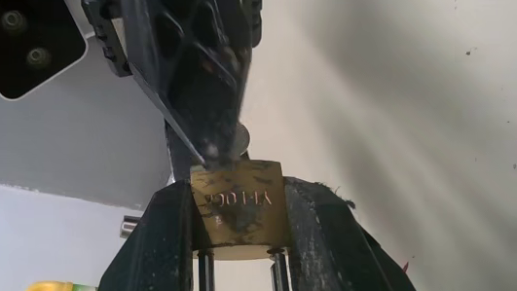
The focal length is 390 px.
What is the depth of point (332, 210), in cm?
7.4
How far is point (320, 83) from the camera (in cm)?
26.4
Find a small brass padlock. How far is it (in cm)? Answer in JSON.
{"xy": [240, 199], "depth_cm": 9.1}
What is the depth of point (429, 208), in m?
0.157
